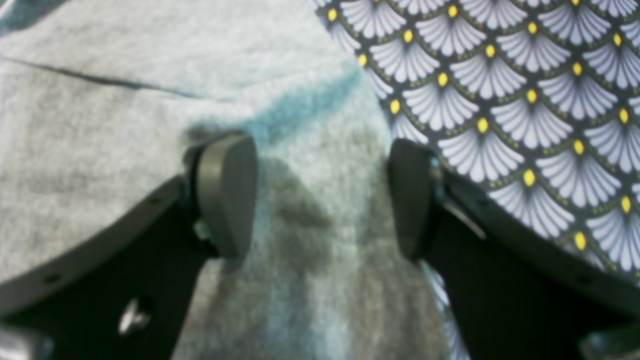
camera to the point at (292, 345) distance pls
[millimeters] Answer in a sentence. The point at (292, 345) sits 100 millimeters from the camera.
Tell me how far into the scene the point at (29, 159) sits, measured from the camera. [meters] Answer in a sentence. From where the picture was taken, the point at (29, 159) is about 0.118 meters away.
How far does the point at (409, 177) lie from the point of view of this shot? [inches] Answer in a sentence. Seen from the camera, the point at (409, 177) lies at a depth of 3.6 inches.
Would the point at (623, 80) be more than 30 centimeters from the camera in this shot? No
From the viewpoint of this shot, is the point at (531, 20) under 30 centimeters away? Yes
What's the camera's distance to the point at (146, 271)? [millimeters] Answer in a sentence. The depth of the point at (146, 271) is 66 millimeters.
